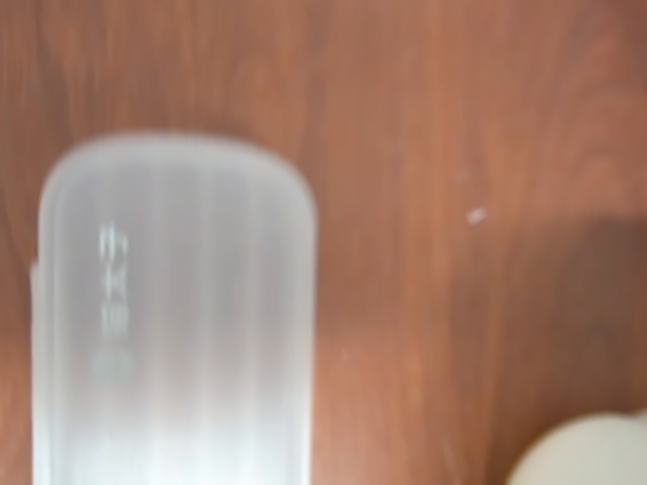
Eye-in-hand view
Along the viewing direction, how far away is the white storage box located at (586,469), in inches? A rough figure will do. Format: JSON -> {"result_in": 6}
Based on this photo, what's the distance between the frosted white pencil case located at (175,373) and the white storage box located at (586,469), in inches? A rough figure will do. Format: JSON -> {"result_in": 5}
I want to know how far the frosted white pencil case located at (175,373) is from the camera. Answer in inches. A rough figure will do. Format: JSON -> {"result_in": 6}
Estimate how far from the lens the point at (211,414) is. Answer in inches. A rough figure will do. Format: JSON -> {"result_in": 6}
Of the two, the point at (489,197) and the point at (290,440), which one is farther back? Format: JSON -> {"result": "point at (489,197)"}
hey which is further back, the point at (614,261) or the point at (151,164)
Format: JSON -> {"result": "point at (614,261)"}
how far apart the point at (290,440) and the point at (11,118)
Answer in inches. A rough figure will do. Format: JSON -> {"result_in": 5}
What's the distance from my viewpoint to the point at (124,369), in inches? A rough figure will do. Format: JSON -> {"result_in": 6}
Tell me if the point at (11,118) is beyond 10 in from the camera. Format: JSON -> {"result": false}
